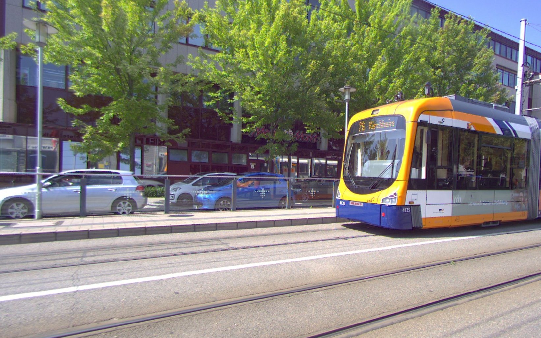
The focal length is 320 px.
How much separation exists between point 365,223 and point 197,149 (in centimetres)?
1610

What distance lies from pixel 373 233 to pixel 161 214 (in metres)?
4.90

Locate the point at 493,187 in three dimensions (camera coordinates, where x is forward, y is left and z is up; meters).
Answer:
(8.60, -6.14, -0.49)

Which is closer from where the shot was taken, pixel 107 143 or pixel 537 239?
pixel 537 239

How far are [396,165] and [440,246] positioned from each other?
8.06 ft

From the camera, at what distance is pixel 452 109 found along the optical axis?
25.4ft

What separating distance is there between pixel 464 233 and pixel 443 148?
199cm

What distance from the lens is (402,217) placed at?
23.5ft

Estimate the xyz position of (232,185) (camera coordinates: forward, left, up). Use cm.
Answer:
(1016, 117, -50)

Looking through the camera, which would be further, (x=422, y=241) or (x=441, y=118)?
(x=441, y=118)

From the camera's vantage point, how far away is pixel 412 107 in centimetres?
742

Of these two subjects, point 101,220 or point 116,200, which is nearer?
point 101,220

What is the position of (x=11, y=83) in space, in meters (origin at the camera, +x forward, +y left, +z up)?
(17.60, 13.29, 4.21)

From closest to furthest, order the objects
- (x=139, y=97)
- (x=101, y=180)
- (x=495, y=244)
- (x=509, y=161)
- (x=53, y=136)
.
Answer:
(x=495, y=244) < (x=509, y=161) < (x=101, y=180) < (x=139, y=97) < (x=53, y=136)

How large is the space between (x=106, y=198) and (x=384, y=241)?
821 centimetres

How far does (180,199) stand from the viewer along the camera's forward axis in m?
14.6

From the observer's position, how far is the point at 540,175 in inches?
391

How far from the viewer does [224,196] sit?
11.6 metres

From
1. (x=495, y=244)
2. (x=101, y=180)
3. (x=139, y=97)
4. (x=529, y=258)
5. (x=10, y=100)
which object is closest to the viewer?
(x=529, y=258)

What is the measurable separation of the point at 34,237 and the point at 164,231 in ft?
7.10

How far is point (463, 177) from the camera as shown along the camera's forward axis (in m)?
8.25

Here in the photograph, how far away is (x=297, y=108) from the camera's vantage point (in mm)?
16128

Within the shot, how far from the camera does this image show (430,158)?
7.45 m
